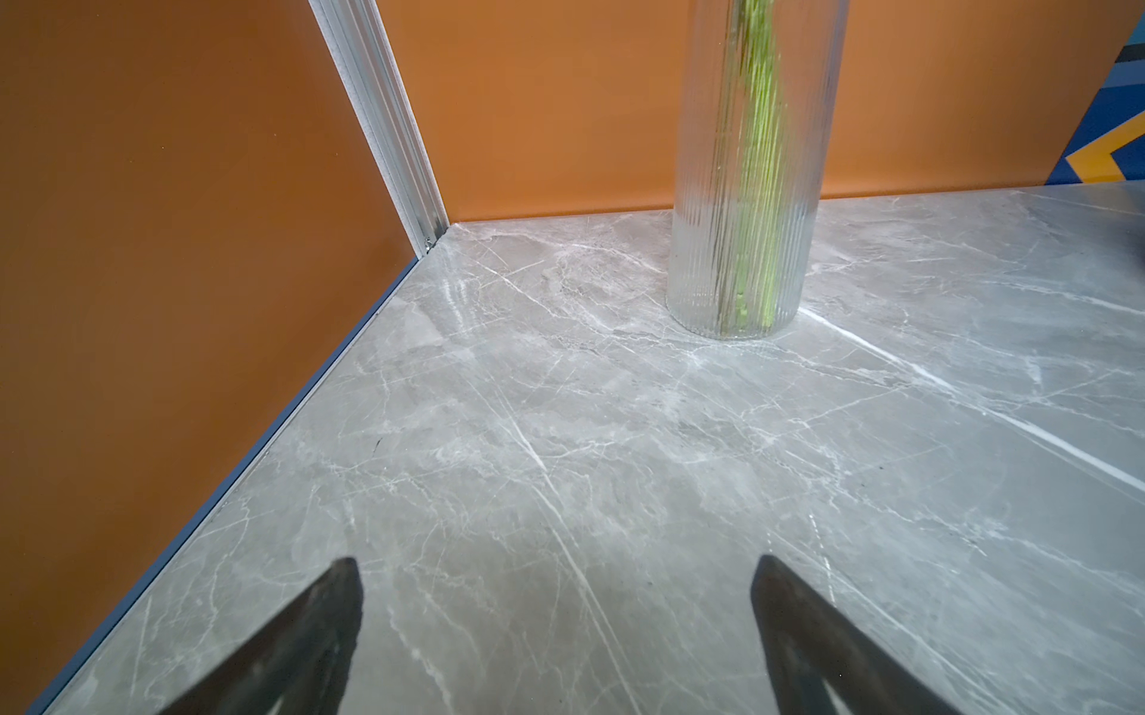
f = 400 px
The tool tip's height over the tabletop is 86 mm.
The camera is 184 mm above the tabletop.
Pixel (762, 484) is 0 mm above the tabletop.
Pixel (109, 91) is 181 mm above the tabletop.
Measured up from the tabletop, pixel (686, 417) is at 0 mm.
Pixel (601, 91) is 97 mm above the tabletop.
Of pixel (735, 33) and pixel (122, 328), pixel (122, 328) is lower.
